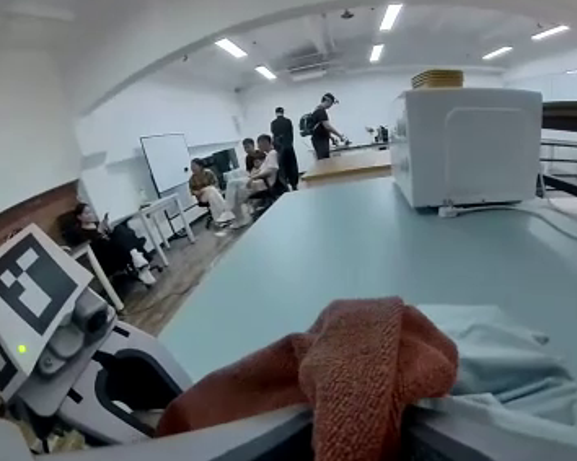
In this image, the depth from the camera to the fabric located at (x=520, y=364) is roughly 7.3 cm.
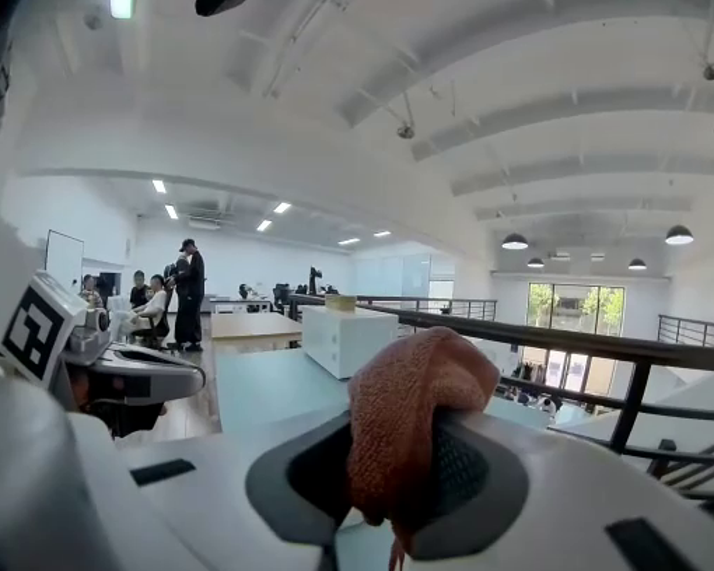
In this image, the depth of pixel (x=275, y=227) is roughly 591.0 cm.
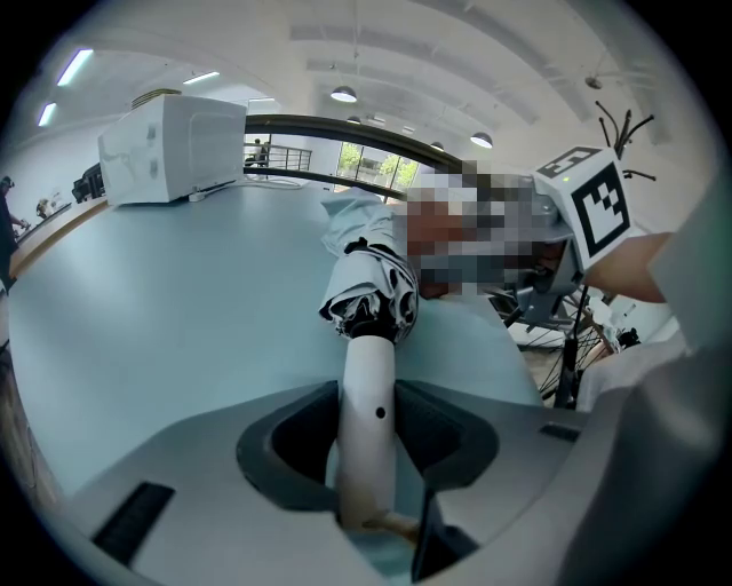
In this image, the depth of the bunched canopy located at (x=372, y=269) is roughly 11.2 cm.
